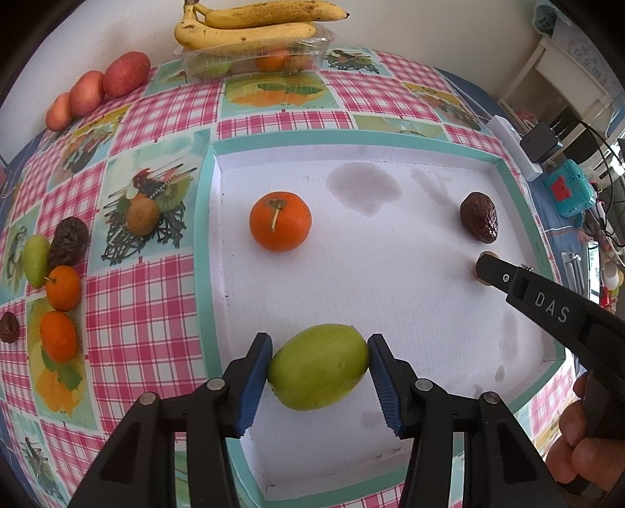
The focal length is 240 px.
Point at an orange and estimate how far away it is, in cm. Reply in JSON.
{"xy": [280, 220], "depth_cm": 12.2}
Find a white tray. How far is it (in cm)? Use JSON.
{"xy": [390, 296], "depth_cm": 15.1}
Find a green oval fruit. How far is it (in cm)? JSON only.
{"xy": [318, 367], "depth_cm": 9.5}
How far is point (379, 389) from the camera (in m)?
0.094
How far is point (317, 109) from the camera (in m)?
0.190
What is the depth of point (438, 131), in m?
0.211
